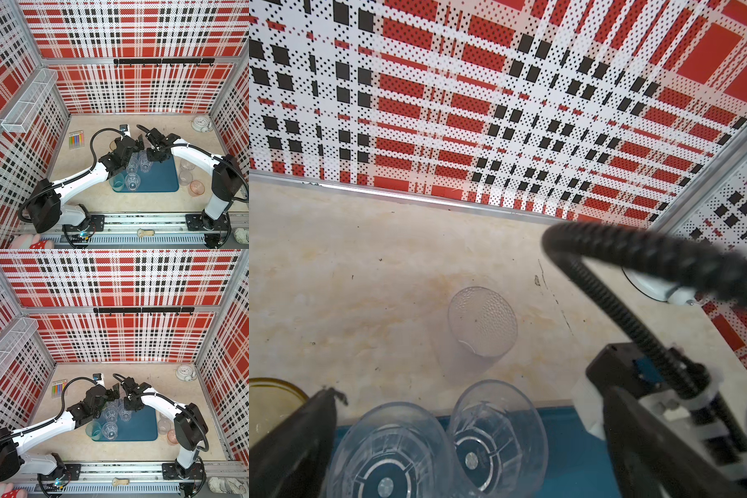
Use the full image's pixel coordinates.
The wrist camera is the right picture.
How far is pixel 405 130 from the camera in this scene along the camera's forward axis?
47.9 cm

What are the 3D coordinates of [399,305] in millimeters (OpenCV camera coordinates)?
(-137, 72, 373)

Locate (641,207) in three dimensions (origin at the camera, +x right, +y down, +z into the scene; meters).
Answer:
(0.348, -0.096, 0.734)

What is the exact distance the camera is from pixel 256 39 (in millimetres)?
337

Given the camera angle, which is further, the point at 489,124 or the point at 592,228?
the point at 489,124

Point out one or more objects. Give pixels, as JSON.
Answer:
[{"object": "frosted glass", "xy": [482, 321]}]

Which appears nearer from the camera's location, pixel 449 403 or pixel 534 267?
pixel 449 403

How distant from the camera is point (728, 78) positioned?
1.777 ft

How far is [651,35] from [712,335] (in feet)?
1.680

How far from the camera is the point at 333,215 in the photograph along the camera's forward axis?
1.389 ft

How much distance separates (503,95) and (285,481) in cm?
51.2

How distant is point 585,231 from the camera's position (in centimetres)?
8.3

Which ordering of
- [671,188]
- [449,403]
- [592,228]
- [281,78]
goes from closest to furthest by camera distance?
[592,228] < [449,403] < [281,78] < [671,188]

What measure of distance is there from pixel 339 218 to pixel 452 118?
0.249 metres

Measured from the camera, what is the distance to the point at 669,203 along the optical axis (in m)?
0.743

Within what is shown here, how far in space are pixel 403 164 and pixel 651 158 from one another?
1.720 ft

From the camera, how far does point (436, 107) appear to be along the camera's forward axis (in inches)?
18.29

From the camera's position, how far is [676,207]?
740 millimetres
